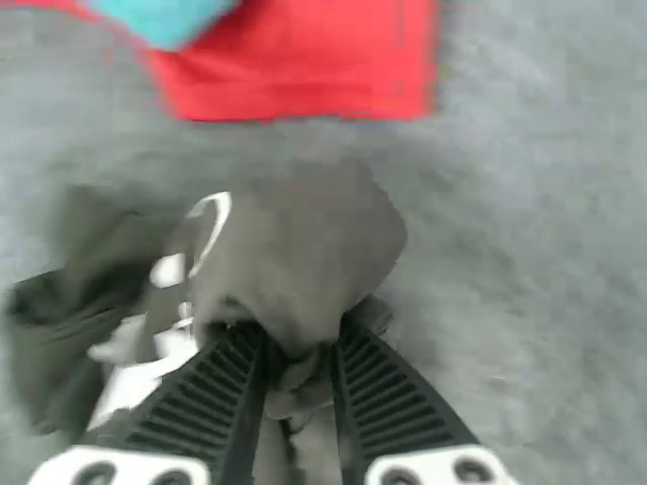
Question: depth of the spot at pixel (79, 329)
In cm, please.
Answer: 16.8 cm.

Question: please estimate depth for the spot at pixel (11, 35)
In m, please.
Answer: 0.187 m.

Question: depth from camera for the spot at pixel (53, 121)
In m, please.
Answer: 0.192 m.

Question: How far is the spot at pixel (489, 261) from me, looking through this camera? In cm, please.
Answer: 20.7 cm.

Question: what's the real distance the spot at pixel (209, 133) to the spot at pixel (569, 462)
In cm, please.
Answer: 22.8 cm.

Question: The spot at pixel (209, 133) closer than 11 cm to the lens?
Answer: Nope.

